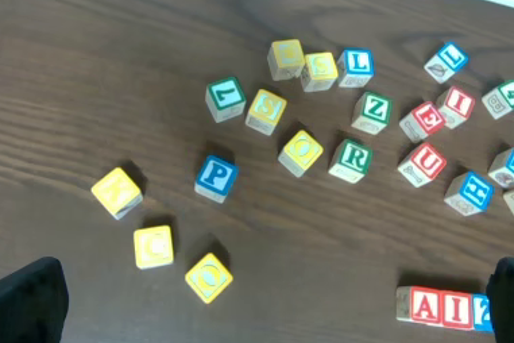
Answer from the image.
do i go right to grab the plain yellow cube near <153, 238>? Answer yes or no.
no

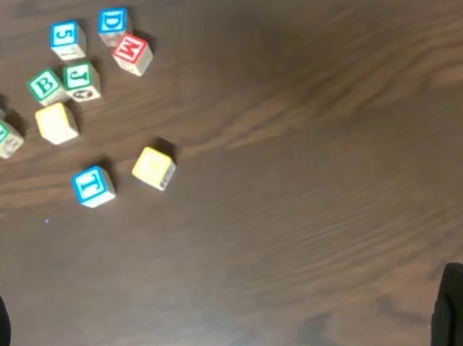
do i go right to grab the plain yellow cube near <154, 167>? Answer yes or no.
no

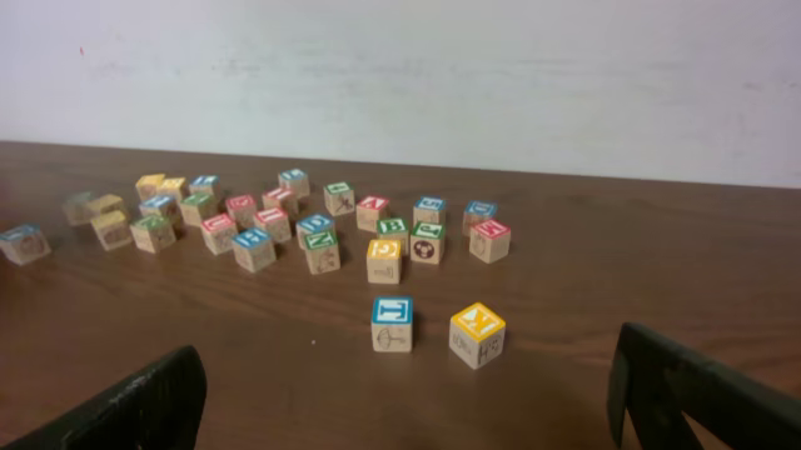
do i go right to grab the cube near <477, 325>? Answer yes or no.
yes

